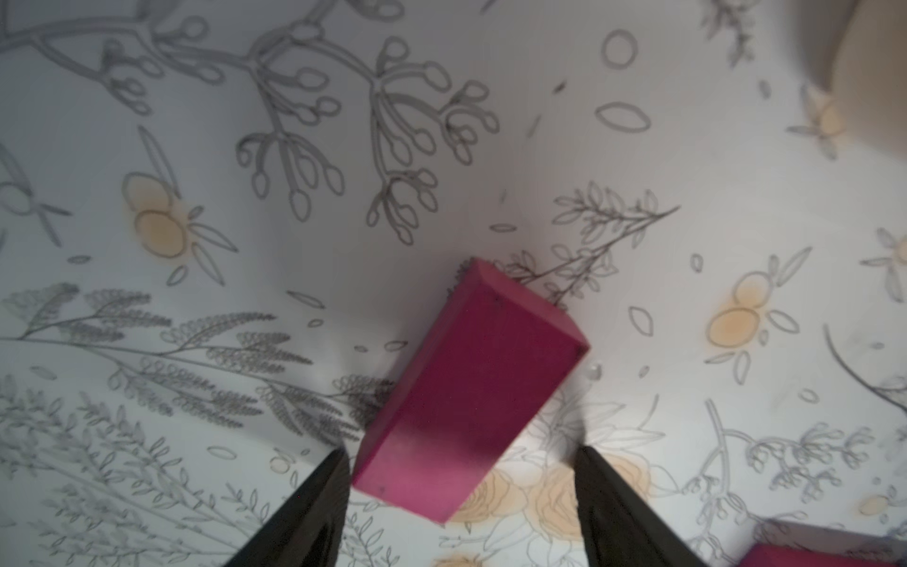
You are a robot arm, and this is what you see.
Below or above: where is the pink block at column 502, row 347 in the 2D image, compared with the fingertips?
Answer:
Above
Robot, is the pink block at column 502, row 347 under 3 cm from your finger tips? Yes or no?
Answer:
No
